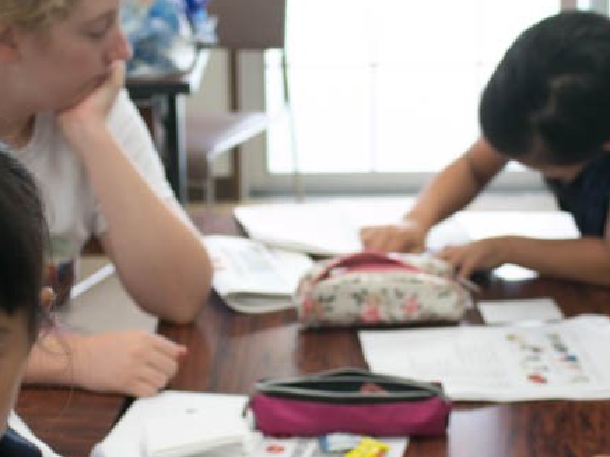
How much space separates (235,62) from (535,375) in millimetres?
3113

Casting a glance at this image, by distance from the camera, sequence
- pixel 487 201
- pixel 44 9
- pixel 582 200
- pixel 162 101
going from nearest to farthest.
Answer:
pixel 44 9, pixel 582 200, pixel 162 101, pixel 487 201

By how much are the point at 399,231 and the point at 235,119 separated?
1.80m

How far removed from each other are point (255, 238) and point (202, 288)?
1.08 feet

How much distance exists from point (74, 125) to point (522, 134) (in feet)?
2.33

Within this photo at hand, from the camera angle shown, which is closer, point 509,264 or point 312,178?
point 509,264

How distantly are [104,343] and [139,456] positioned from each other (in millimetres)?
239

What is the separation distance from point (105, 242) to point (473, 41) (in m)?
3.06

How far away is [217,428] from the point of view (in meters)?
1.51

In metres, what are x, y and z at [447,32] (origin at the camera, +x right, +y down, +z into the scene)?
(0.54, -0.74, 4.84)

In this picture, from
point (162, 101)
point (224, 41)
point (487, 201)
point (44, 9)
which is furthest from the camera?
point (487, 201)

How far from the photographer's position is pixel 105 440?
59.1 inches

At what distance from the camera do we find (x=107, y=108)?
2076 mm

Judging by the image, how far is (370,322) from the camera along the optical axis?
1.86 meters

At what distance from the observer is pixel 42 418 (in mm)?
1560

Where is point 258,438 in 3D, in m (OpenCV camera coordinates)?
(-0.06, 0.25, 1.51)

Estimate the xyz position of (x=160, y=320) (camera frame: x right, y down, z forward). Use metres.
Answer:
(-0.22, 0.14, 1.93)

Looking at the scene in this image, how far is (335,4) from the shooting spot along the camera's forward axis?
4810mm

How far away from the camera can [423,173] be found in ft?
16.0

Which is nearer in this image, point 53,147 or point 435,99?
point 53,147

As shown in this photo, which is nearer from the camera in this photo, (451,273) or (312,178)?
(451,273)

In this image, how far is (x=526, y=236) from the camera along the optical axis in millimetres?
2101

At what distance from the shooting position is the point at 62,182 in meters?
2.11
